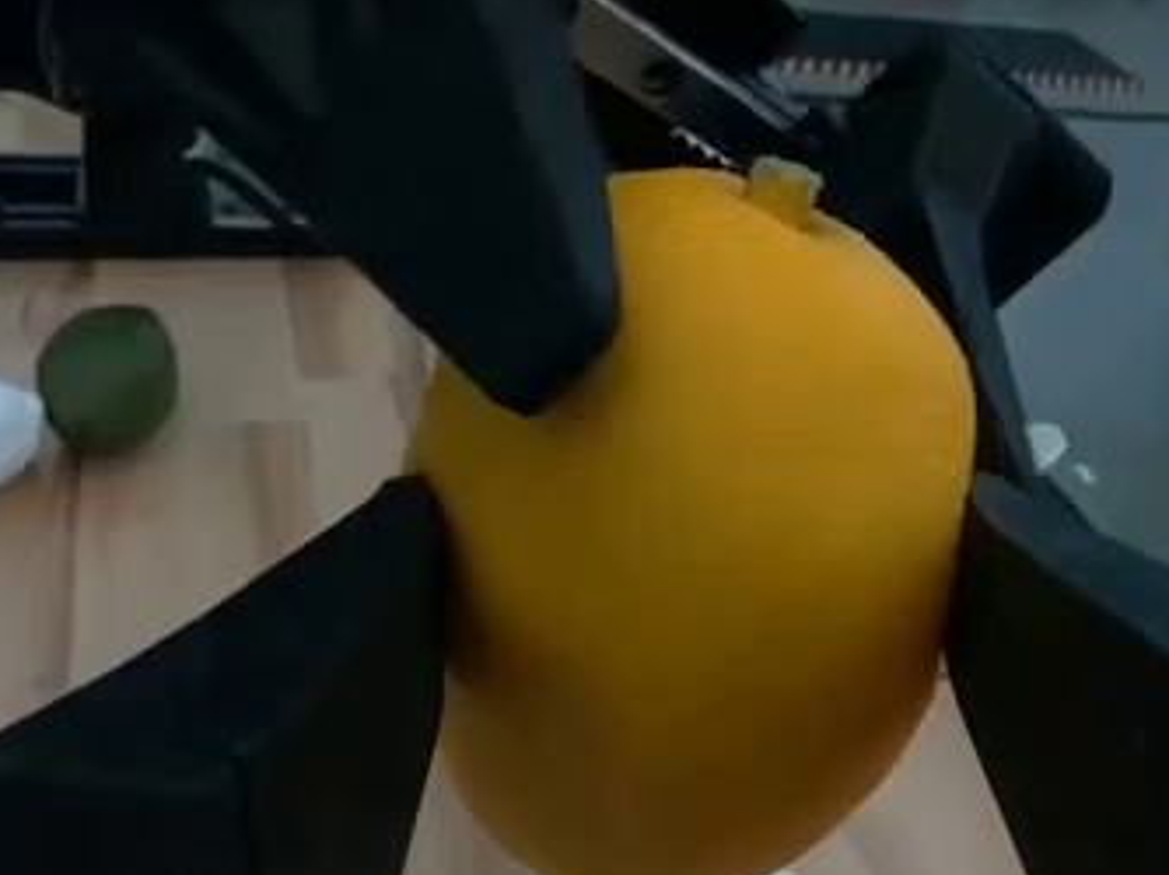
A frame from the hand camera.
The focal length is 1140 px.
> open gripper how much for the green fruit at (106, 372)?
About 2.1 inches across.
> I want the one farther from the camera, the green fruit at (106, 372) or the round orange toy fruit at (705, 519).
The green fruit, it's more distant.
